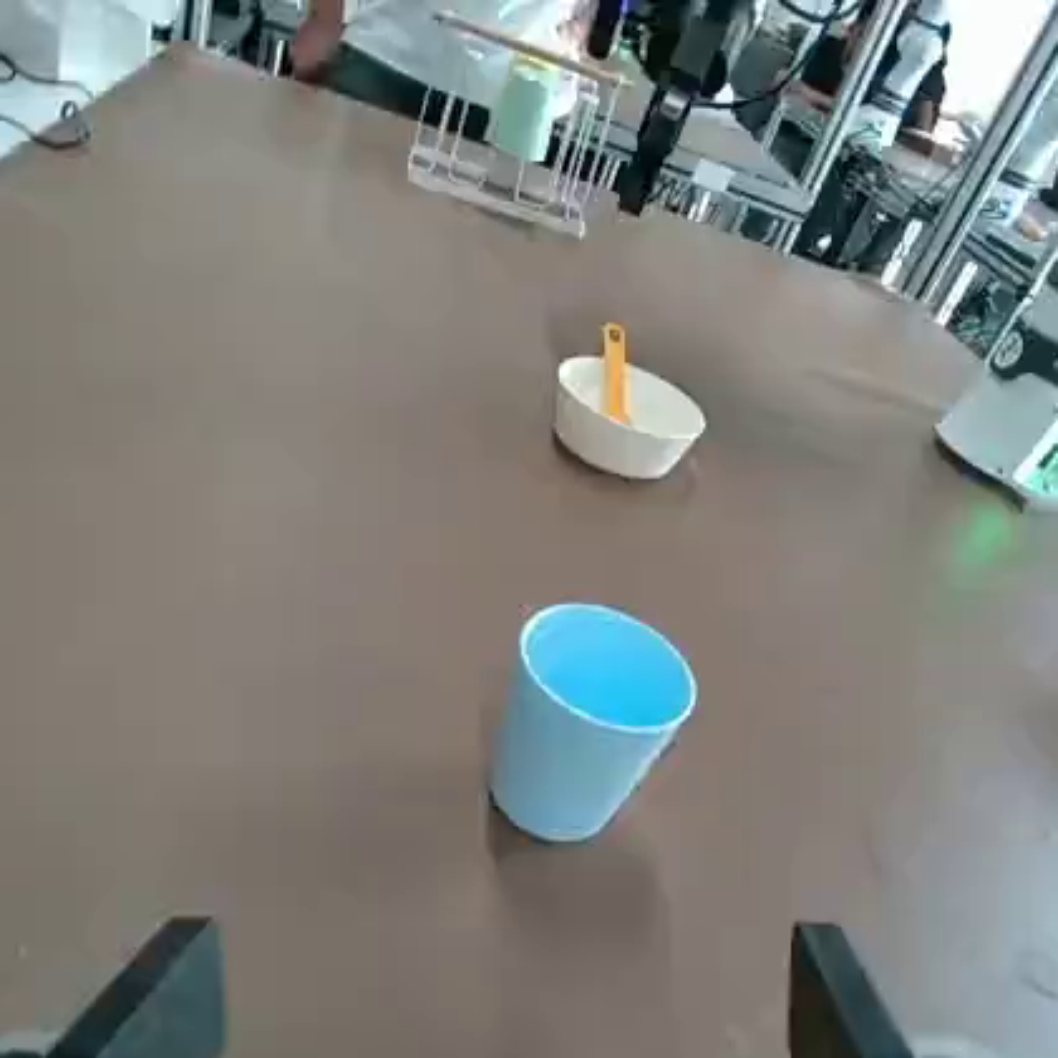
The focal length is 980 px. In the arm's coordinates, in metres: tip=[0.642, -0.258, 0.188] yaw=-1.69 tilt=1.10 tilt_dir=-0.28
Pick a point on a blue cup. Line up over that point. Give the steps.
Blue cup: pixel (585, 731)
Where the gripper would land: below the image
Gap right in the image ≈ 0.049 m
Gap up in the image ≈ 0.180 m
Image right, in the arm's axes = (cos(yaw), sin(yaw)) = (cos(-1.69), sin(-1.69)) = (-0.119, -0.993)
Image up, in the arm's axes = (-sin(yaw), cos(yaw)) = (0.993, -0.119)
Move = gap right · image right + gap up · image up = 0.049 · (-0.119, -0.993) + 0.180 · (0.993, -0.119) = (0.173, -0.070) m
New position = tip + move = (0.642, -0.258) + (0.173, -0.070) = (0.815, -0.328) m
Length of the move = √(0.173² + (-0.070)²) = 0.187 m
Lined up already (within 0.02 m)? 0.187 ≥ 0.02, so no
